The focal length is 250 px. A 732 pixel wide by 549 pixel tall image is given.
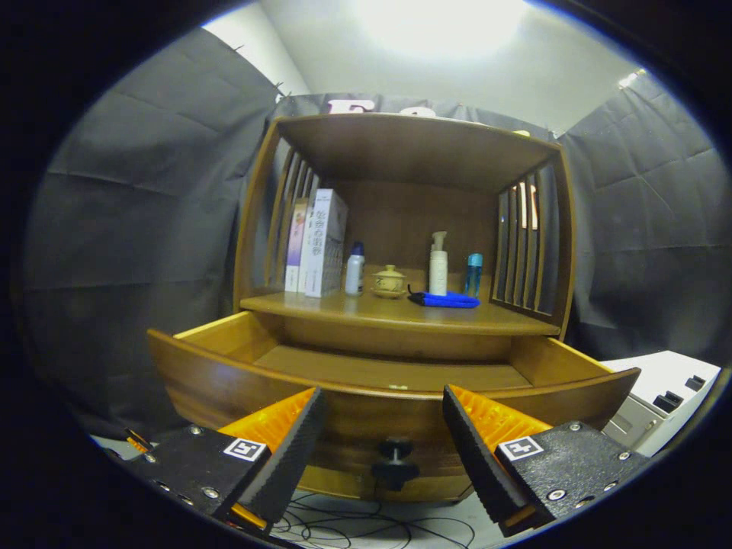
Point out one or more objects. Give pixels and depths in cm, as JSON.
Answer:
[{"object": "countertop", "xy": [345, 312], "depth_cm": 37.6}, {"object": "white pump bottle", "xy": [438, 264], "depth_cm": 58.6}, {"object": "blue-capped bottle", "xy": [473, 275], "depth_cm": 57.0}, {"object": "small ceramic pot", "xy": [389, 281], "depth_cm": 56.1}]

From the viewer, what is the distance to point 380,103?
1203 millimetres

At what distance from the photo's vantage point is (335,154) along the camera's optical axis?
1.690ft

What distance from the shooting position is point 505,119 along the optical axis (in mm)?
1123

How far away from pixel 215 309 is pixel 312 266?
0.627m

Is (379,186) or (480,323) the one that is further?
(379,186)

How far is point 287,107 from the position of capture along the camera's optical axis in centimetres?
108.5

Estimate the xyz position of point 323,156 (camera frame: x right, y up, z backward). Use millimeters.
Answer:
(-105, 322, -528)

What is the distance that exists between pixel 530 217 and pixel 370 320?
0.424 meters

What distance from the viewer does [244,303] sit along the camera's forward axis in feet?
1.185

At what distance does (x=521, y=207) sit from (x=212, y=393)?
671 mm

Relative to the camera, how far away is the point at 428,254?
26.52 inches

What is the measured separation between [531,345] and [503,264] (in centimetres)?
31.4

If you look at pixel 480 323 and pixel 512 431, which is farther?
pixel 480 323

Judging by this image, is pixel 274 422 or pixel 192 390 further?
pixel 192 390

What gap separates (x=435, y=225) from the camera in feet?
2.204

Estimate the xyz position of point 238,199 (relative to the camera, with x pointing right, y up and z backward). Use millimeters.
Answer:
(-553, 373, -932)

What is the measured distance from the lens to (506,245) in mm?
600
